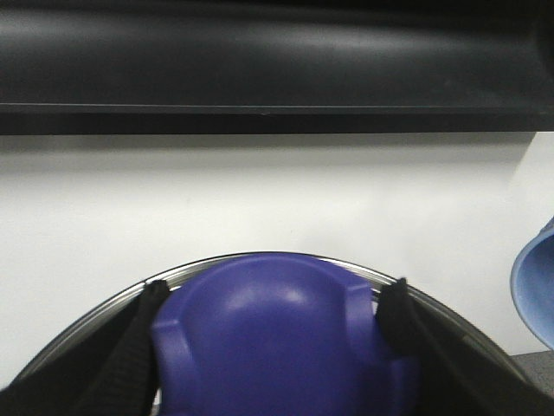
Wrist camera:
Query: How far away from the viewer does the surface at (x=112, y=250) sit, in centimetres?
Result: around 40.2 centimetres
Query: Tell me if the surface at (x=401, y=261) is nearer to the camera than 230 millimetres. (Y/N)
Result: N
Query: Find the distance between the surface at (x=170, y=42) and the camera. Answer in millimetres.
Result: around 333 millimetres
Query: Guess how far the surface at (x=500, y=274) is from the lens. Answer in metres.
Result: around 0.506 metres
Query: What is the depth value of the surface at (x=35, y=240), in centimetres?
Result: around 38.5 centimetres
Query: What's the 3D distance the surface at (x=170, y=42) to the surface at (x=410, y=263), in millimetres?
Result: around 334 millimetres
